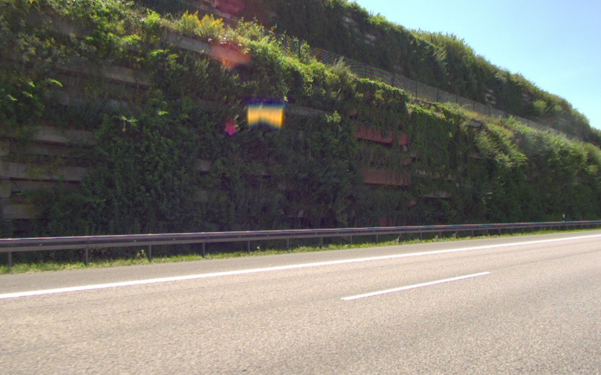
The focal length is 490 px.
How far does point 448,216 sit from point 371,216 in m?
8.44

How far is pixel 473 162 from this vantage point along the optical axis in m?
38.0

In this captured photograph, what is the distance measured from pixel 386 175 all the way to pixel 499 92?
3525 centimetres

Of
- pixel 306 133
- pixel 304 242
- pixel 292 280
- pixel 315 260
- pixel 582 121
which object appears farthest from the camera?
pixel 582 121

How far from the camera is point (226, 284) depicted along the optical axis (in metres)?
9.39

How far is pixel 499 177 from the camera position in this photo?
1555 inches

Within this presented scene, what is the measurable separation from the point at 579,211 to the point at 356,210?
117ft

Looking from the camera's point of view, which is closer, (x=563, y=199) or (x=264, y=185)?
(x=264, y=185)

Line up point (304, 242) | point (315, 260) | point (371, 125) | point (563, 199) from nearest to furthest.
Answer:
1. point (315, 260)
2. point (304, 242)
3. point (371, 125)
4. point (563, 199)

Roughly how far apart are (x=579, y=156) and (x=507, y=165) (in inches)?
868

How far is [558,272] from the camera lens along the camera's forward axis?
1231cm

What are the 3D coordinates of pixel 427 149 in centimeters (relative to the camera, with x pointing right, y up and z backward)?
(806, 235, -3316)

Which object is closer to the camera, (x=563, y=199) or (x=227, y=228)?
(x=227, y=228)

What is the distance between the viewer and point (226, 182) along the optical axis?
67.1 feet

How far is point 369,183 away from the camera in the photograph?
2596 centimetres

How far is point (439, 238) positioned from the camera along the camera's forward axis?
25.3m

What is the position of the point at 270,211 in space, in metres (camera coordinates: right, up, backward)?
(-1.27, -1.00, -20.72)

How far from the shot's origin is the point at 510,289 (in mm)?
9548

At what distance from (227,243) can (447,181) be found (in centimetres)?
1987

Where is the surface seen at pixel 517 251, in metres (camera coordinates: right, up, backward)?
(7.62, -2.21, -18.51)

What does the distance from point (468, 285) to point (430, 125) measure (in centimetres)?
2559

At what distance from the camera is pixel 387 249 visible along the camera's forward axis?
18.3m

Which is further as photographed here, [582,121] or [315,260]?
[582,121]
